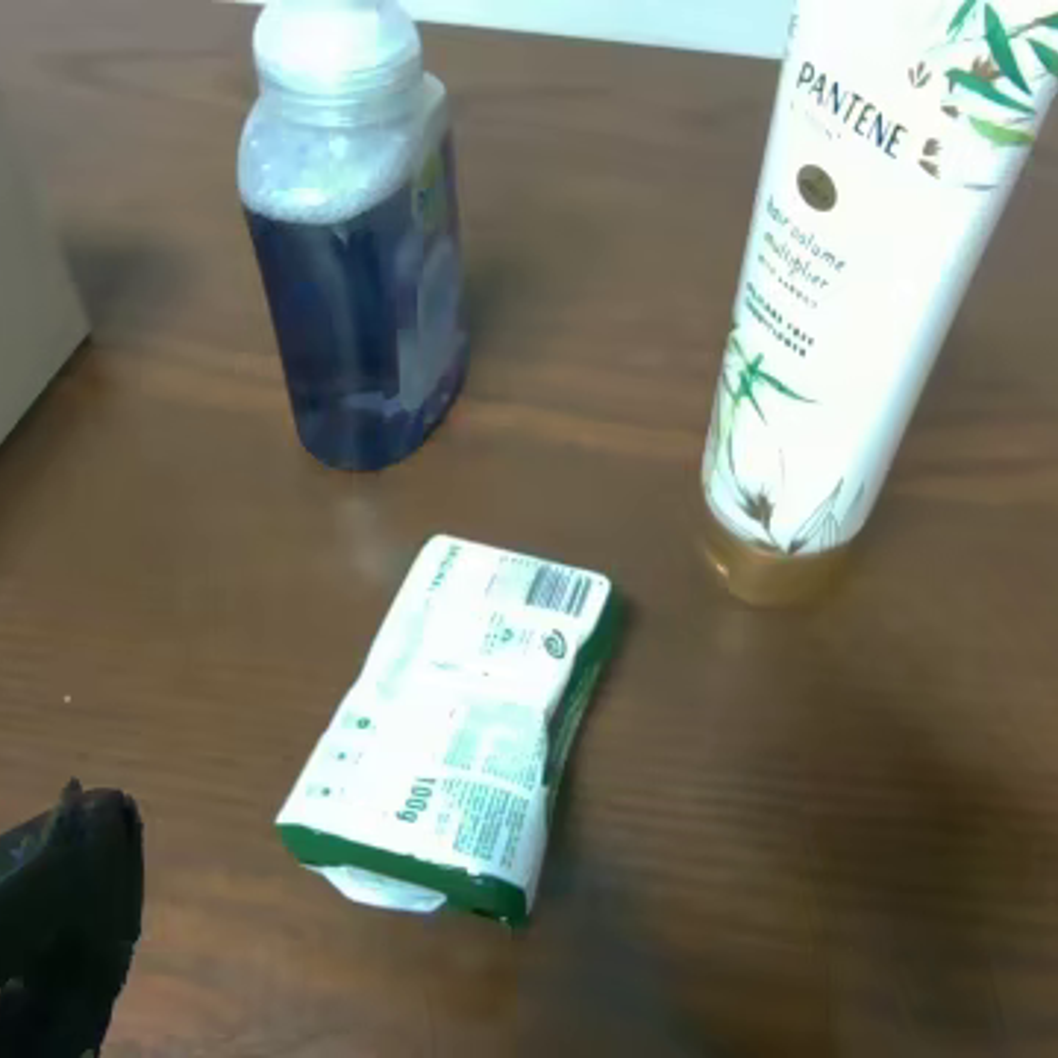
For someone being photographed and looking back at this camera, is the white Pantene tube on their left or right? left
If y increases upward from the bottom of the image, is the y of the white Pantene tube minus the y of the green-white packet at (418, 806) positive or negative? positive
Which side should I shove the white Pantene tube from, right or left, so it slides out of the frame across the closer side edge? left
